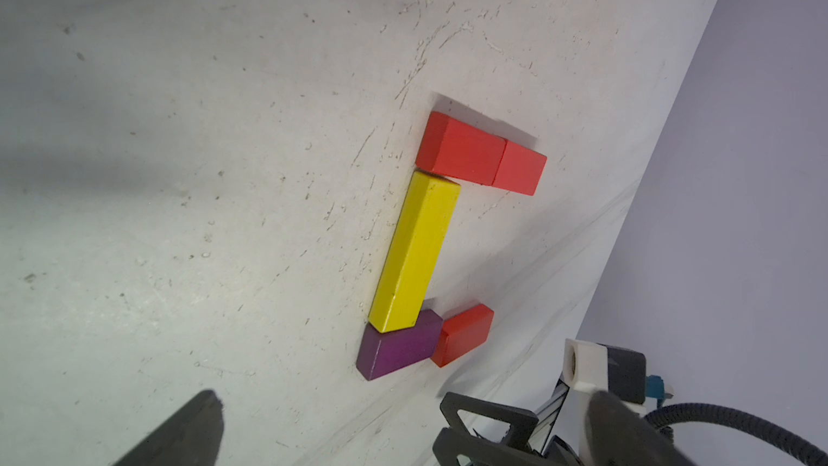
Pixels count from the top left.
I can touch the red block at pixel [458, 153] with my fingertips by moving 3cm to the right, 2cm up and 13cm forward.
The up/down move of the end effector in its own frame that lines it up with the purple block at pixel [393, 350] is 9cm down.
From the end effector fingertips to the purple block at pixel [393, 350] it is 13cm.
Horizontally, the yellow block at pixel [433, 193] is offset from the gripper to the right.
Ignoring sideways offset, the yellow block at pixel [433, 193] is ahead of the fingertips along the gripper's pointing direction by 12cm.
